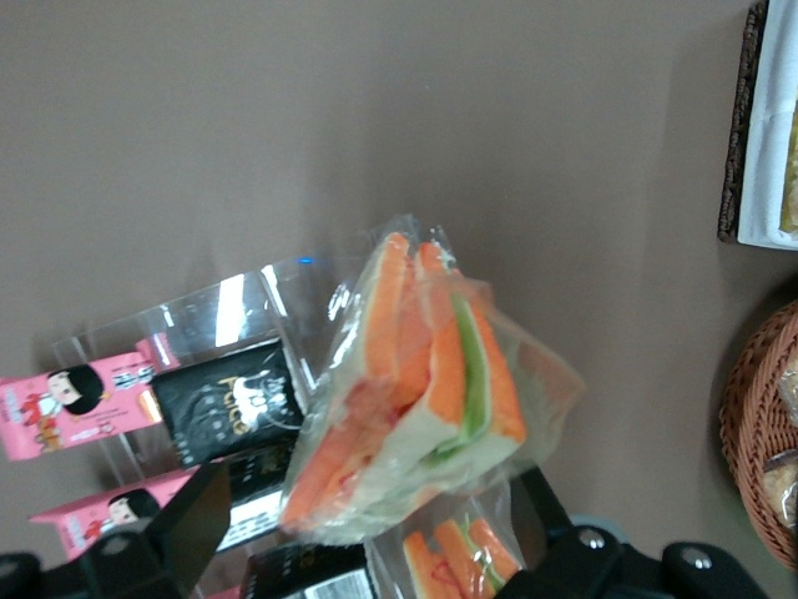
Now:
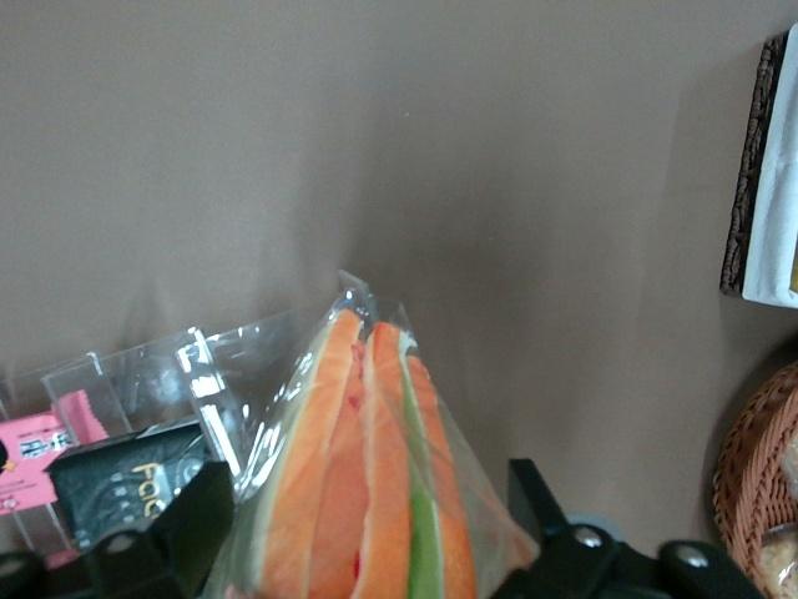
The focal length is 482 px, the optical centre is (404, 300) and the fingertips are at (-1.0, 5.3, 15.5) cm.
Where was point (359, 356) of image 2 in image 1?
[410, 265]
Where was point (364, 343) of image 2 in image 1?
[413, 257]
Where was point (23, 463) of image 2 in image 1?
[116, 394]
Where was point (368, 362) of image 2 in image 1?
[420, 265]
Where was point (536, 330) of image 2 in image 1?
[550, 281]
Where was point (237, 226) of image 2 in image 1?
[282, 191]
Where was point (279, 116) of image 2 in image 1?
[315, 93]
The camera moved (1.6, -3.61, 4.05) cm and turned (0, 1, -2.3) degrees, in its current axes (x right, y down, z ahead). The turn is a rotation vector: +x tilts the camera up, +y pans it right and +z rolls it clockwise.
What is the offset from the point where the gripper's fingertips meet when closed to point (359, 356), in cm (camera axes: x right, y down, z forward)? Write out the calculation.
Match in image 1: (410, 265)
Lens distortion: small
Without the rotation = (410, 265) rotated by (0, -1, 2.3) degrees = (403, 265)
Shift in y = 265 - 356 = -91 px
Pixels from centre = 265 - 300 = -35 px
Depth = (focal length * move down - pixels from centre * move ahead) / shift = (482 * (-3.61) - (-35) * 4.05) / (-91) = (-1740.02 - (-141.75)) / (-91) = -1598.27 / (-91) = 17.6 cm
Right of the camera = (x - centre x) * depth / focal length = (359 - 404) * 17.6 / 482 = -1.6 cm
Down from the camera = (y - centre y) * depth / focal length = (356 - 300) * 17.6 / 482 = 2.0 cm
Offset = (right, down, depth) - fingertips = (-1.6, 2.0, 17.6) - (-1.0, 5.3, 15.5) = (-0.6, -3.3, 2.1) cm
Between the fingers? no
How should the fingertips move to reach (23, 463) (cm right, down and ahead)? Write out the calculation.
Match in image 1: (116, 394)
Lens distortion: small
Without the rotation = (116, 394) rotated by (0, -1, 2.3) degrees = (101, 383)
Shift in y = 383 - 463 = -80 px
Pixels from centre = 383 - 300 = 83 px
Depth = (focal length * move down - pixels from centre * move ahead) / shift = (482 * (-3.61) - 83 * 4.05) / (-80) = (-1740.02 - 336.15) / (-80) = -2076.17 / (-80) = 26.0 cm
Right of the camera: about -20.8 cm
Down from the camera: about 8.9 cm
Offset = (right, down, depth) - fingertips = (-20.8, 8.9, 26.0) - (-1.0, 5.3, 15.5) = (-19.8, 3.6, 10.5) cm
Between the fingers? no
